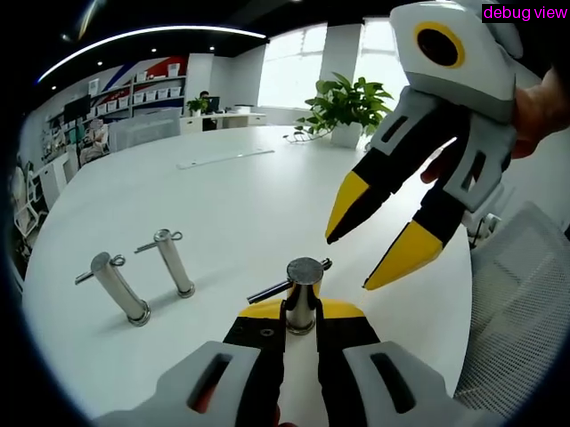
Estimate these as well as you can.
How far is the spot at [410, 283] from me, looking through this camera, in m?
0.17 m
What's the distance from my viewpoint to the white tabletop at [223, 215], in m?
0.24 m
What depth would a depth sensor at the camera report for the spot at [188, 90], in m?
3.37 m
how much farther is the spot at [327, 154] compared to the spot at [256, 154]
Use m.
0.11 m
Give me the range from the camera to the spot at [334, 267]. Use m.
0.19 m
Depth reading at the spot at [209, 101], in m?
2.74 m
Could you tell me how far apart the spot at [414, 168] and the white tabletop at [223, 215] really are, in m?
0.23 m
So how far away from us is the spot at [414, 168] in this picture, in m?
0.11 m
